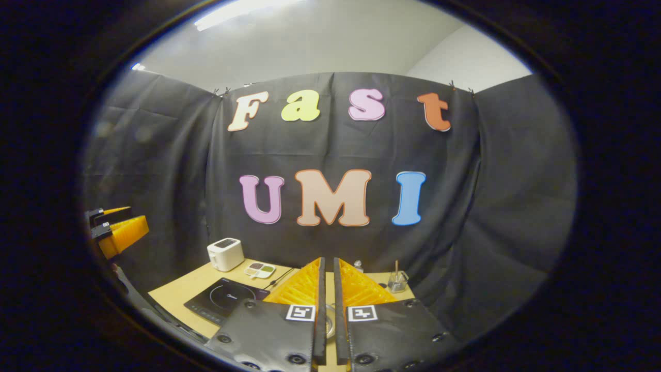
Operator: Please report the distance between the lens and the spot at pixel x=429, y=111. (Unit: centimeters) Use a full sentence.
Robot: The spot at pixel x=429, y=111 is at a depth of 73.7 cm.
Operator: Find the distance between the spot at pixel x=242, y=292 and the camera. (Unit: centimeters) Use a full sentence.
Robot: In camera coordinates, the spot at pixel x=242, y=292 has a depth of 49.1 cm.
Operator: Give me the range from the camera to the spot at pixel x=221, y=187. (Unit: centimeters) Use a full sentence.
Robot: Measured from the camera, the spot at pixel x=221, y=187 is 85.9 cm away.
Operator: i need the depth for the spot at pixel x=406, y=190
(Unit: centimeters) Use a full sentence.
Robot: Along the camera's viewing axis, the spot at pixel x=406, y=190 is 77.6 cm out.
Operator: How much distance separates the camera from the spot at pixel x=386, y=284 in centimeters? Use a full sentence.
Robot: The z-distance from the camera to the spot at pixel x=386, y=284 is 69.1 cm.
